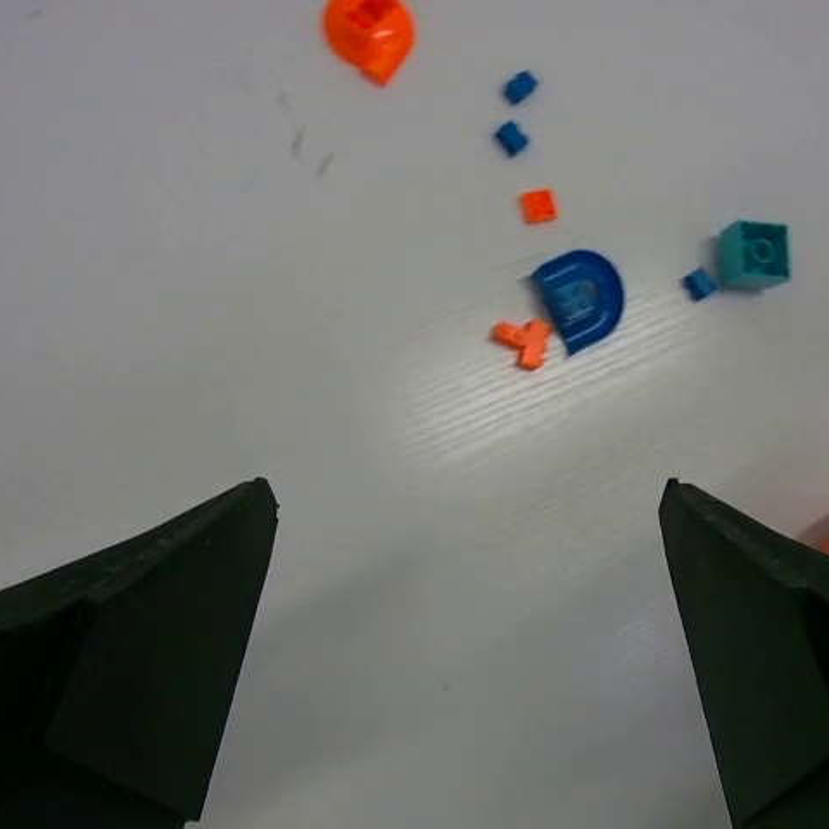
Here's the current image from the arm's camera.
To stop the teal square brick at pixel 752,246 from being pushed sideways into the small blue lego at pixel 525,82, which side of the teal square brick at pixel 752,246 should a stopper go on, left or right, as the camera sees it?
left
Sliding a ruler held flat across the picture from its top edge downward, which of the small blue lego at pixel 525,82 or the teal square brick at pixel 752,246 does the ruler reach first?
the small blue lego
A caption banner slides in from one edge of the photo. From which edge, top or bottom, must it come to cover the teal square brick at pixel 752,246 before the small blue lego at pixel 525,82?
bottom
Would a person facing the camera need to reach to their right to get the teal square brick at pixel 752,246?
no
